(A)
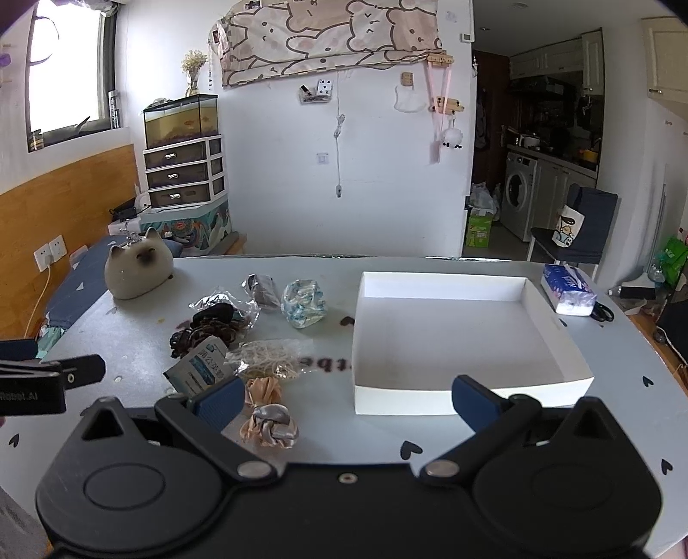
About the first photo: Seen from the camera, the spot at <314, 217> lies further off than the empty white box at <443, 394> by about 1181 millimeters.
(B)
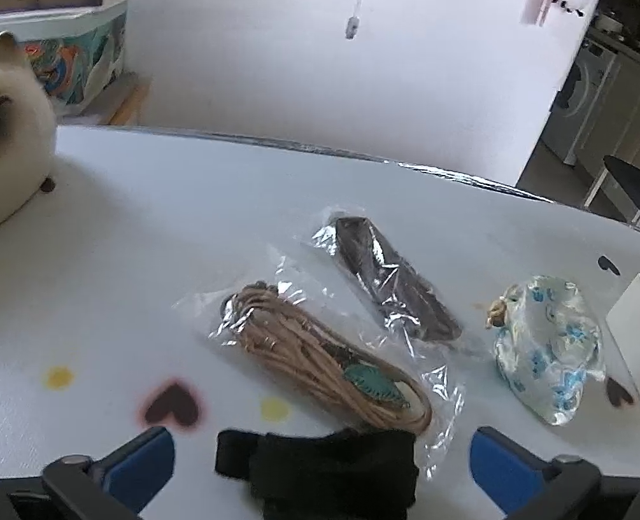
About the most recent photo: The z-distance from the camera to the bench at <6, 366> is 209 millimeters.
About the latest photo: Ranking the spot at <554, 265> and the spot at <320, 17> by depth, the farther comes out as the spot at <320, 17>.
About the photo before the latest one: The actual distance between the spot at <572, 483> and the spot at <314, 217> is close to 1551 millimeters.
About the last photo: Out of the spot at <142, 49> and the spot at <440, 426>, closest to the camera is the spot at <440, 426>.
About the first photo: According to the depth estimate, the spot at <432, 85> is 1136 millimeters from the camera.
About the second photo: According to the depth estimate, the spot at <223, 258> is 305 millimeters from the camera.
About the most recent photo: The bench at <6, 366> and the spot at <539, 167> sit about 2839 millimeters from each other.
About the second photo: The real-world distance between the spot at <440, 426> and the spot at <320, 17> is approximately 1083 millimeters.
